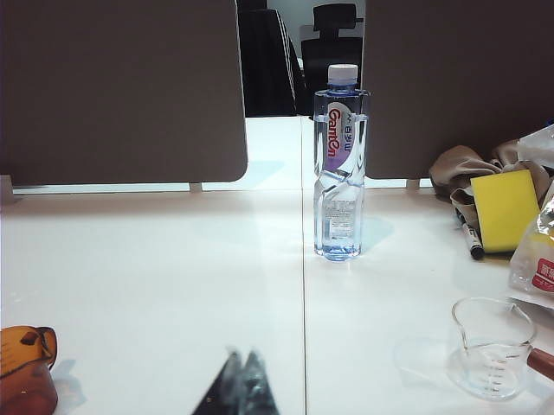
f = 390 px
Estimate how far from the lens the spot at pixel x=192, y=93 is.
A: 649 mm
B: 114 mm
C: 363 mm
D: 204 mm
A
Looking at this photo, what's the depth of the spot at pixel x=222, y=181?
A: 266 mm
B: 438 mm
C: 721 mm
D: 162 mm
C
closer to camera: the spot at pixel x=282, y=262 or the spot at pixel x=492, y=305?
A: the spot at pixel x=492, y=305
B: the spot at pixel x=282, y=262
A
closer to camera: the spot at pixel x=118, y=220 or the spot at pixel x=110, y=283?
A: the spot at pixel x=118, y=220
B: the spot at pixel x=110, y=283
B
